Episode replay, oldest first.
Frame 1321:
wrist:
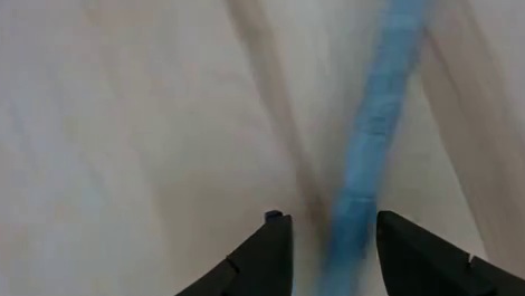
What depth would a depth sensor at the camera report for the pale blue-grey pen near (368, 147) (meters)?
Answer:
0.112
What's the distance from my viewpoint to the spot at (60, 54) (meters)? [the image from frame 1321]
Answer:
0.132
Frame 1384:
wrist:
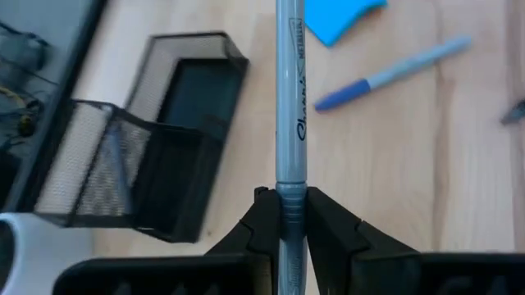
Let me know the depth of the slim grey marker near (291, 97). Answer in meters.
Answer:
0.098
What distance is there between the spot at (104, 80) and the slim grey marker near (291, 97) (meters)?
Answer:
0.402
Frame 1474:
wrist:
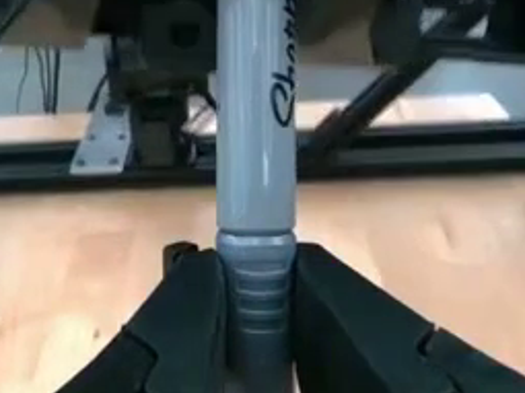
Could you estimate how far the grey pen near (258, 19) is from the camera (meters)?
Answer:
0.096
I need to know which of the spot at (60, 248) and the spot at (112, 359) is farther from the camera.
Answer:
spot at (60, 248)
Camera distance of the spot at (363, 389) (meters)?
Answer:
0.073
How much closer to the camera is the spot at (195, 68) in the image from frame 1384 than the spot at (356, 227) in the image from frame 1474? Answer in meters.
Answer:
0.232
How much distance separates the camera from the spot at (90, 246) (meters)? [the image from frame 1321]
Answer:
0.130
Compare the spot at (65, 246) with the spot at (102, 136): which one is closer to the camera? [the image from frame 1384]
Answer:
spot at (102, 136)
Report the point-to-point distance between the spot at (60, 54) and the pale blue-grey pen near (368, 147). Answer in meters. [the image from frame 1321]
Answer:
0.109
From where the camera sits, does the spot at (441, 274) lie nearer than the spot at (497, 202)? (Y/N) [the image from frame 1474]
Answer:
Y.
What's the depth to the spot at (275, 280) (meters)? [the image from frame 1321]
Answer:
0.073
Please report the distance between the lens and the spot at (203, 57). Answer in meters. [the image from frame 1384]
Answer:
0.317
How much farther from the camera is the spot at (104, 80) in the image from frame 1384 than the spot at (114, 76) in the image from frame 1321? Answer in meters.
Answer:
0.271
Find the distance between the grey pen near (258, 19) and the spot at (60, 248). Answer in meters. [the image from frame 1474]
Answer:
0.484
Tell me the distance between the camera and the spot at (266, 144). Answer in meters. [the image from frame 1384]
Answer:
0.268
